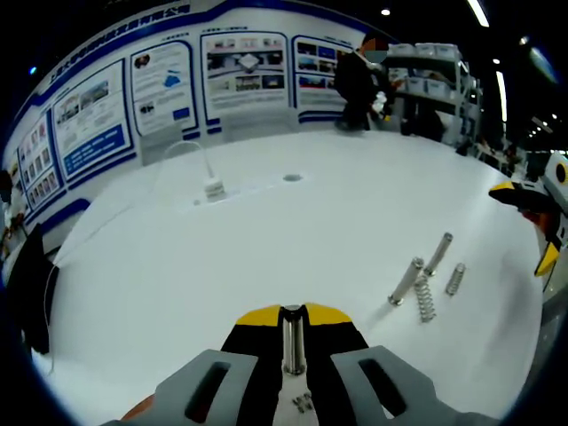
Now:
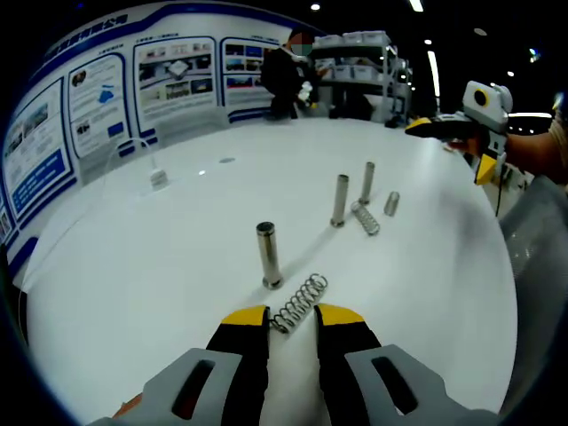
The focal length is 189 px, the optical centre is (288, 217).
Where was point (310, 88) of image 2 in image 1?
[384, 99]
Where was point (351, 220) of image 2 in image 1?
[409, 296]
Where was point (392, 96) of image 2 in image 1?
[463, 117]
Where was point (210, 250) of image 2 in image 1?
[254, 303]
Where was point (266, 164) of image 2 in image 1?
[334, 192]
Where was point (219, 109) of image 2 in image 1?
[290, 109]
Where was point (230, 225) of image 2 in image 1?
[281, 276]
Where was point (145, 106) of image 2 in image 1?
[213, 95]
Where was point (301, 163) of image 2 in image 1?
[371, 198]
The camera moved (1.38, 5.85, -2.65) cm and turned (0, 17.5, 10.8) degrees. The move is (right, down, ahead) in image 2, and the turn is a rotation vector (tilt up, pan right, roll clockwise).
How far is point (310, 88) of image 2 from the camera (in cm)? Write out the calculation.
Same point in image 1: (384, 99)
Lens distortion: too large to triangulate
Depth by eye ≈ 124.9 cm
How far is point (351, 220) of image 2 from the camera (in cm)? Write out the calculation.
Same point in image 1: (409, 296)
Lens distortion: too large to triangulate
Depth by eye ≈ 21.5 cm
